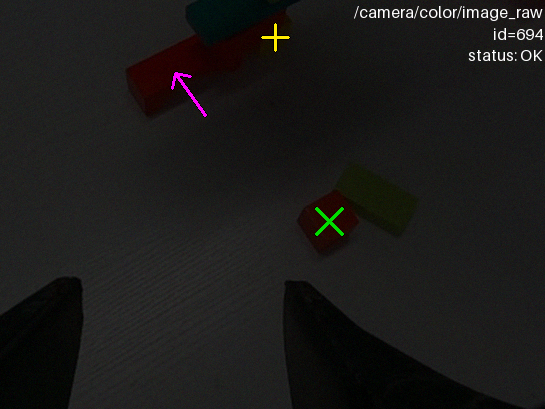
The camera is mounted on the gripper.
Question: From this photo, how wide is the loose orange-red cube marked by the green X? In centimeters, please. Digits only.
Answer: 3

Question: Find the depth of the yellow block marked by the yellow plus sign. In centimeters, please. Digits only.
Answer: 41

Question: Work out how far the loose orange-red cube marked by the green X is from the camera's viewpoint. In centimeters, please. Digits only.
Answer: 36

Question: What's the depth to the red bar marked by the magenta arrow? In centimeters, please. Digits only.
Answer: 39

